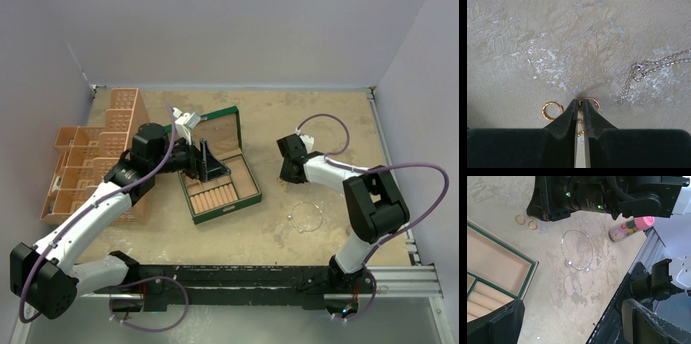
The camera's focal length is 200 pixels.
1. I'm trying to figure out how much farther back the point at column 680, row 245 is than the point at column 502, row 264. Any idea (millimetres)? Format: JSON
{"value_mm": 417}
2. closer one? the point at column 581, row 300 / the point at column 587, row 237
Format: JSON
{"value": "point at column 581, row 300"}
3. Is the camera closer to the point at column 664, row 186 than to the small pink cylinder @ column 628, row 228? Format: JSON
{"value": true}
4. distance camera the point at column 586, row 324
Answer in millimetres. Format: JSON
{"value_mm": 459}
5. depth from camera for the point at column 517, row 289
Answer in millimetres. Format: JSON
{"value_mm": 327}
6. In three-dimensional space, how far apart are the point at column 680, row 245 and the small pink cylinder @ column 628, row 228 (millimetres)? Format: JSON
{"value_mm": 325}
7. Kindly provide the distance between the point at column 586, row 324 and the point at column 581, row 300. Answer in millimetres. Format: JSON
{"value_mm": 56}
